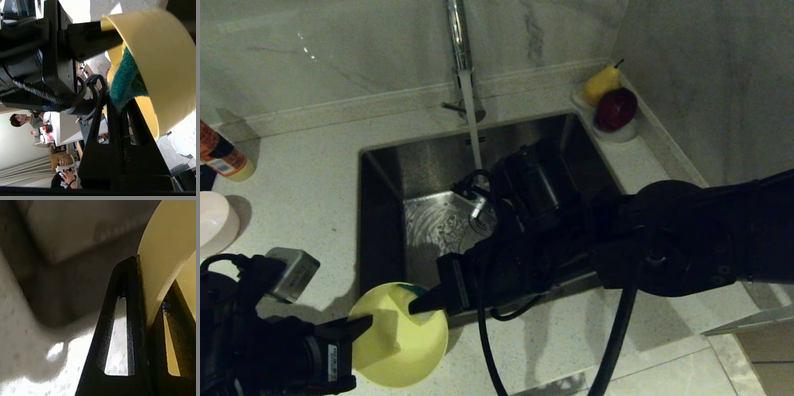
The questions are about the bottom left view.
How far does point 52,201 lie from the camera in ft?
1.262

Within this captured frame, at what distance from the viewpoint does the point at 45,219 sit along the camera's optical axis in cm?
38.5

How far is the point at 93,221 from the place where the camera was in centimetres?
39.6

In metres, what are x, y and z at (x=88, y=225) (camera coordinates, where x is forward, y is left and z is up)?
(0.395, 0.010, 0.082)

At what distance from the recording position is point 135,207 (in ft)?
1.322

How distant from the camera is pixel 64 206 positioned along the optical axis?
389mm

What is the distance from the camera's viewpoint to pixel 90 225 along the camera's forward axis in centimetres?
39.5

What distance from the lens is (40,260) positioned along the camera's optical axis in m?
0.385

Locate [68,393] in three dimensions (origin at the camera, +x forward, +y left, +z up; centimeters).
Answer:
(20.8, 1.7, -5.6)

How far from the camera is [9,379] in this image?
0.644ft

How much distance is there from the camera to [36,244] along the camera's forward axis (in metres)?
0.386

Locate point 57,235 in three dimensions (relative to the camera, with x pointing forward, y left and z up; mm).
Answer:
(389, 45, 69)
